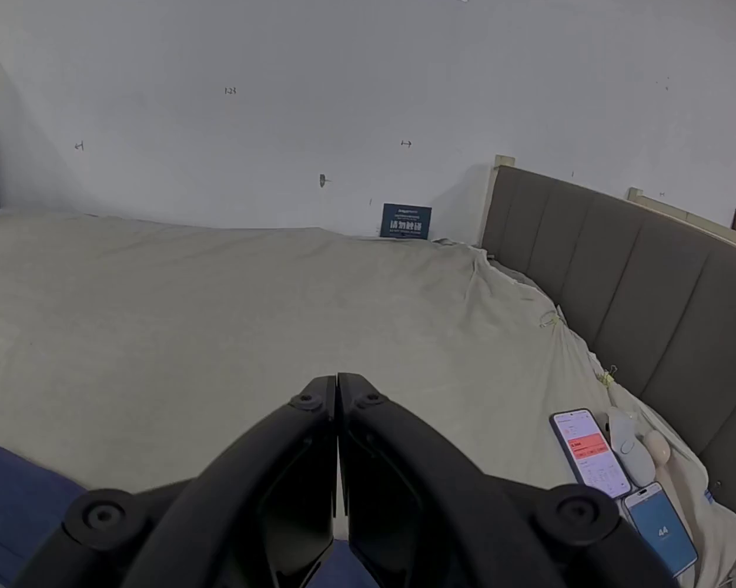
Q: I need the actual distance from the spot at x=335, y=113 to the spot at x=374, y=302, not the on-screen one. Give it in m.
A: 0.659 m
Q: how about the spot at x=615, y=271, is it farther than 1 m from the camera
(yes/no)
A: No
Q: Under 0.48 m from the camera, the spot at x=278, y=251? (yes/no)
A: No
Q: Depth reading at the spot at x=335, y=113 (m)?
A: 0.963 m
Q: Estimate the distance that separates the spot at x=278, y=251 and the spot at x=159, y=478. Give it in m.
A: 0.694 m
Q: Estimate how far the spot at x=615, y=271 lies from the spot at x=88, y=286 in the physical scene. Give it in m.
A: 1.063 m
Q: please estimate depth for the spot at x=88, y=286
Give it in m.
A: 0.546 m
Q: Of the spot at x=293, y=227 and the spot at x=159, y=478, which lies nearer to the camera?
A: The spot at x=159, y=478
